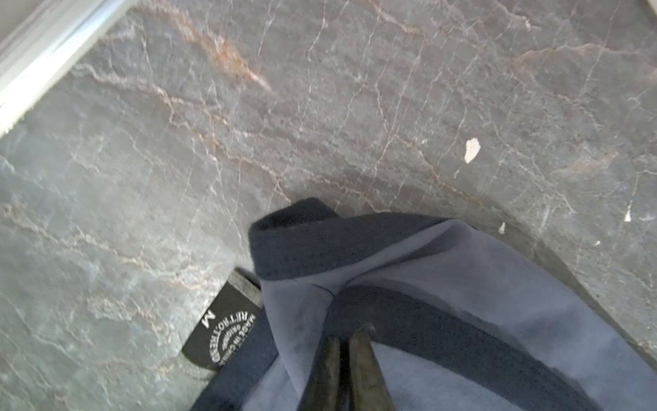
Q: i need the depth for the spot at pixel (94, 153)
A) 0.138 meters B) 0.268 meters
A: A) 0.138 meters
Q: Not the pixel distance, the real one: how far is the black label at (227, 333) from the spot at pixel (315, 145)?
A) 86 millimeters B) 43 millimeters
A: A) 86 millimeters
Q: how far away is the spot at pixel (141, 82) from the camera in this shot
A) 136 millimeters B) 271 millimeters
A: A) 136 millimeters
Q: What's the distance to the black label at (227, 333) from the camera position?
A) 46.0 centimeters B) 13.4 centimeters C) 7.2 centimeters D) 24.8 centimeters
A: B) 13.4 centimeters
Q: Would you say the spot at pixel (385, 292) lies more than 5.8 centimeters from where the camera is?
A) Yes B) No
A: A) Yes
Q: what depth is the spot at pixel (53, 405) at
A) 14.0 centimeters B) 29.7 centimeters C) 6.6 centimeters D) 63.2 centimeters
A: A) 14.0 centimeters
